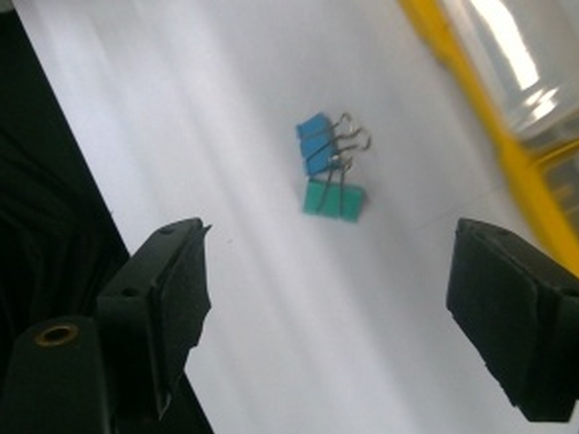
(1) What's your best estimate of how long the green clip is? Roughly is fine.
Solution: I'd say 41mm.
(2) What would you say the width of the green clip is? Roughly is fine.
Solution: Something like 25mm.
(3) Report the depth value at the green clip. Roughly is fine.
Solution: About 333mm.
